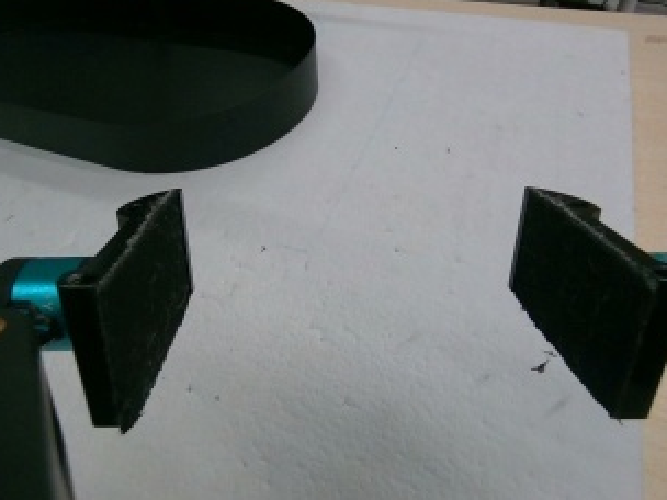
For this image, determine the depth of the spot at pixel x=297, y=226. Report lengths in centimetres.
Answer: 20.8 cm
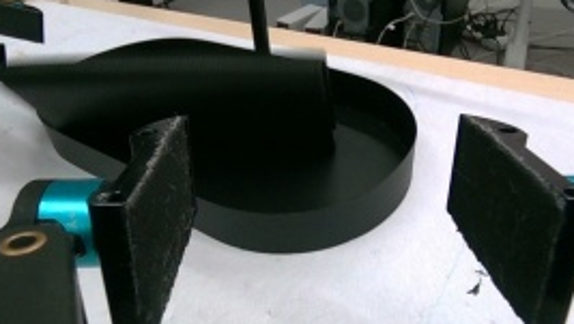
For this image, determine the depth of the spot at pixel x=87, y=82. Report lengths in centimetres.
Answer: 28.2 cm
